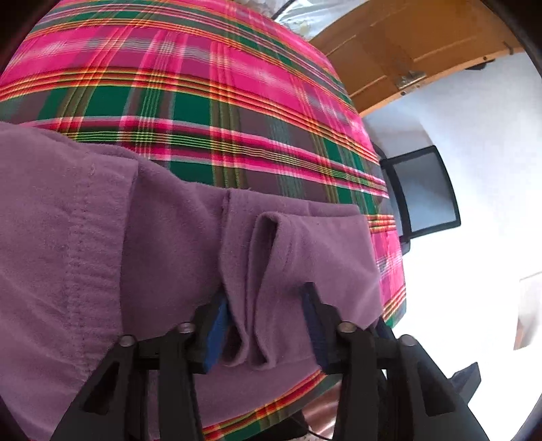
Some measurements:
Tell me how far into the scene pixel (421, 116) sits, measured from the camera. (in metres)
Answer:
The depth is 0.806 metres.
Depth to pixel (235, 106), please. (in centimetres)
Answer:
Estimated at 17.9 centimetres.
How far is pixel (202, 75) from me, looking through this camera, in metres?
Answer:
Roughly 0.161 metres from the viewpoint.
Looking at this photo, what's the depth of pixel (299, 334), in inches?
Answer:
It's about 5.2 inches away.
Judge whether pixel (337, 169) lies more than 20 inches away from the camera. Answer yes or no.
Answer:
no
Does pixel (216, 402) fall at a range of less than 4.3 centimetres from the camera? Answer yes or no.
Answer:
no
